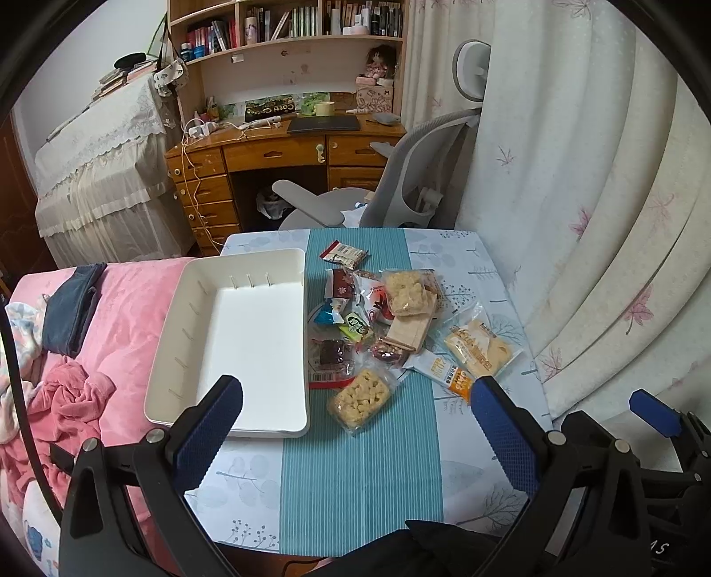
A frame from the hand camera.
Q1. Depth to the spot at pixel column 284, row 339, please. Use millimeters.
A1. That's 468 millimeters.

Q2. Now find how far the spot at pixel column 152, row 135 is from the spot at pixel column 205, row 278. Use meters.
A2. Approximately 1.222 meters.

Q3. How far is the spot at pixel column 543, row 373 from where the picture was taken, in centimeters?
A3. 40.9 centimeters from the camera.

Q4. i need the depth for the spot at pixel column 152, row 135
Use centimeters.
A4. Around 95.8 centimeters.

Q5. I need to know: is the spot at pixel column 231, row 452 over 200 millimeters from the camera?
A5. yep

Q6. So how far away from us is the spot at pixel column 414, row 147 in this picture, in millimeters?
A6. It's 486 millimeters away.

